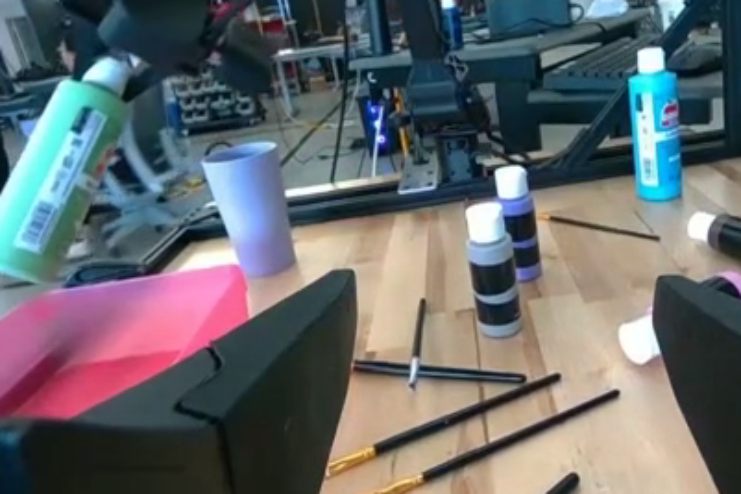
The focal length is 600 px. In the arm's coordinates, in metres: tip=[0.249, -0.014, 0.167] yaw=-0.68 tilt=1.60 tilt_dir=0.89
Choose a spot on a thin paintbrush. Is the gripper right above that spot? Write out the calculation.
Thin paintbrush: at (473, 409)
Going straight down, the gripper lands: below the image
Gap right in the image ≈ -0.027 m
Gap up in the image ≈ 0.210 m
Image right, in the arm's axes = (cos(yaw), sin(yaw)) = (cos(-0.68), sin(-0.68)) = (0.778, -0.629)
Image up, in the arm's axes = (-sin(yaw), cos(yaw)) = (0.629, 0.778)
Move = gap right × image right + gap up × image up = -0.027 × (0.778, -0.629) + 0.210 × (0.629, 0.778) = (0.111, 0.180) m
Target = tip + move = (0.249, -0.014) + (0.111, 0.180) = (0.360, 0.166) m
Length of the move = √(0.111² + 0.180²) = 0.211 m
Lined up (within 0.02 m)? 0.211 ≥ 0.02, so no
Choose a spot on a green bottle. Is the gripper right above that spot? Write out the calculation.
Green bottle: at (37, 213)
Going straight down, the gripper lands: below the image
Gap right in the image ≈ -0.306 m
Gap up in the image ≈ 0.282 m
Image right, in the arm's axes = (cos(yaw), sin(yaw)) = (cos(-0.68), sin(-0.68)) = (0.778, -0.629)
Image up, in the arm's axes = (-sin(yaw), cos(yaw)) = (0.629, 0.778)
Move = gap right × image right + gap up × image up = -0.306 × (0.778, -0.629) + 0.282 × (0.629, 0.778) = (-0.061, 0.412) m
Target = tip + move = (0.249, -0.014) + (-0.061, 0.412) = (0.188, 0.398) m
Length of the move = √((-0.061)² + 0.412²) = 0.416 m
Lined up (within 0.02 m)? 0.416 ≥ 0.02, so no
